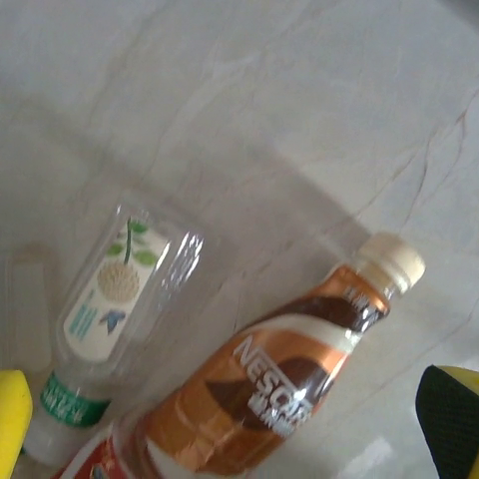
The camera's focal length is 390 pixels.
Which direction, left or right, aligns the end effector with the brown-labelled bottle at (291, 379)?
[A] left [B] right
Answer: B
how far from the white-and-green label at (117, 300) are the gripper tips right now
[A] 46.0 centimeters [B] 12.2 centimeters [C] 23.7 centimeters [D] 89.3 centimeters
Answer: B
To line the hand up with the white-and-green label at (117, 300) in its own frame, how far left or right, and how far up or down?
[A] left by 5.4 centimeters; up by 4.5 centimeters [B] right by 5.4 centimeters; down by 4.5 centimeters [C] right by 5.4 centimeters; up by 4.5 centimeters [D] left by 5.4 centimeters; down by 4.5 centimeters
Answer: D
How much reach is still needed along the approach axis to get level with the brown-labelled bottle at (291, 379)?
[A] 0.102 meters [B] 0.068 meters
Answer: B
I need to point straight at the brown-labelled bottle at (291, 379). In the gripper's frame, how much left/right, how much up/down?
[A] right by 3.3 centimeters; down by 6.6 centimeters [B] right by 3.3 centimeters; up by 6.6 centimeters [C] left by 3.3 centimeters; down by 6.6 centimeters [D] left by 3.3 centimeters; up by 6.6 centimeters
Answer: A
